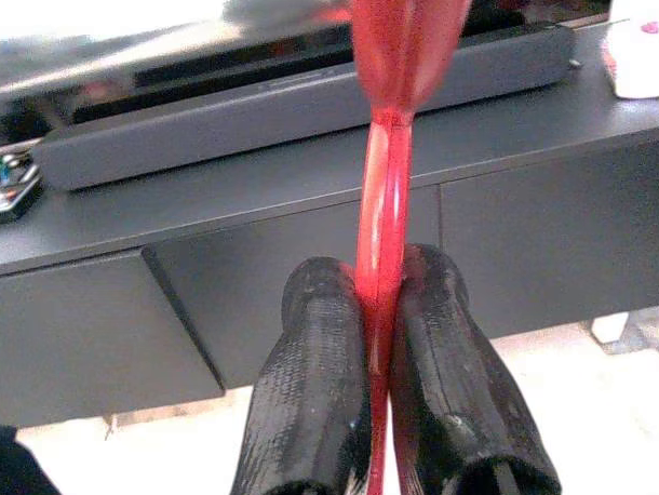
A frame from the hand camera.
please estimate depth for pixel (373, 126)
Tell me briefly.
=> Depth: 84 mm.
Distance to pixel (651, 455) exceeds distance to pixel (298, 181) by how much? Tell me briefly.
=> About 175 mm further away.
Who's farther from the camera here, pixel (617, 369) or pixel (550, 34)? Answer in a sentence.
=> The more distant is pixel (617, 369).
